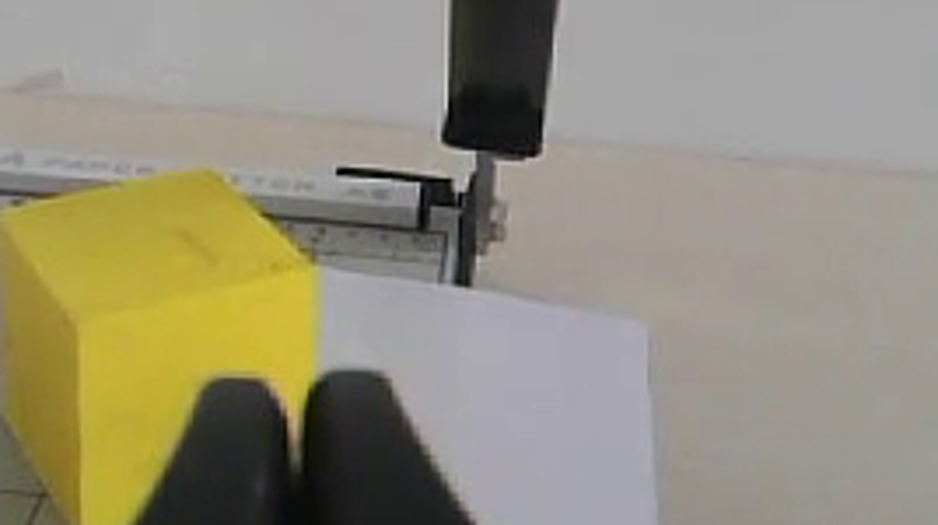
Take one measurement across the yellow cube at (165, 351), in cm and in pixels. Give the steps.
Real span ~ 8.2 cm
Endpoints: (5, 383), (317, 321)
Apparent span = sqrt((317 - 5)**2 + (383 - 321)**2) = 318 px
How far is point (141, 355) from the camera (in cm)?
39.5
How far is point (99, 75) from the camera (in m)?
0.734
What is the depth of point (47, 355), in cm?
40.8
